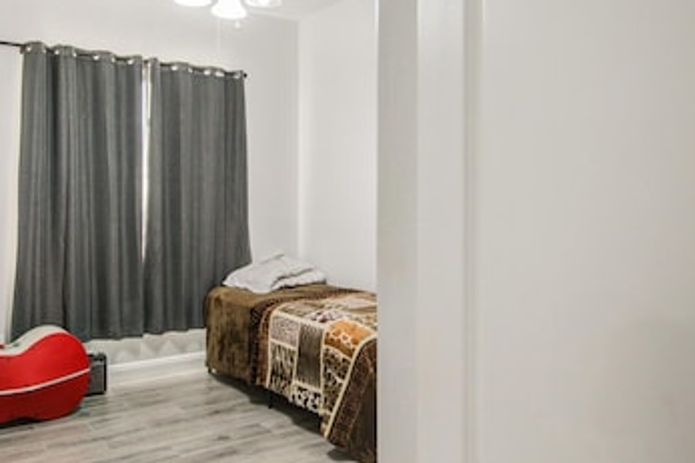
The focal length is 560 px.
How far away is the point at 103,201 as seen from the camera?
3788mm

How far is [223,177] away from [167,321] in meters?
1.20

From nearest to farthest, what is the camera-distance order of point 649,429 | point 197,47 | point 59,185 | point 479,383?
point 649,429, point 479,383, point 59,185, point 197,47

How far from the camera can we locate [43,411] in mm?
3190

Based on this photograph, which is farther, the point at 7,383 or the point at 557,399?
the point at 7,383

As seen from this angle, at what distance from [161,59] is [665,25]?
4.16 metres

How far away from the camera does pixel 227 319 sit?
396 cm

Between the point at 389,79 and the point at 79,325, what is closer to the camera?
the point at 389,79

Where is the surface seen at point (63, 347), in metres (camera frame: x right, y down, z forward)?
(-1.73, 0.70, 3.24)

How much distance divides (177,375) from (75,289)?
1052mm

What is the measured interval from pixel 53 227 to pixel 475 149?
143 inches

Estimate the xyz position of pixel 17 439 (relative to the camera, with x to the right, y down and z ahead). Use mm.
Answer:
(-1860, 1169, 2983)

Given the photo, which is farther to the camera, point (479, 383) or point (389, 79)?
point (389, 79)

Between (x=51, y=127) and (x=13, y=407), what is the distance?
5.93 ft

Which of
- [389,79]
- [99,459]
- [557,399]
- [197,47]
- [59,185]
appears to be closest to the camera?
[557,399]

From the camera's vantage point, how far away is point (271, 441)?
316 centimetres

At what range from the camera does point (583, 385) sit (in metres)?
0.56

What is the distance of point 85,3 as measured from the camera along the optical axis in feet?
12.3

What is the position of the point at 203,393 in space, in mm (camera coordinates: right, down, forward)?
(-1028, 1136, 3873)

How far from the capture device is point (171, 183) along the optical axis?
13.5ft

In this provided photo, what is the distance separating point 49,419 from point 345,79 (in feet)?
10.6

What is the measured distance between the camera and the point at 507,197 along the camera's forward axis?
653mm

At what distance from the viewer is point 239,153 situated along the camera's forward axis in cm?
443
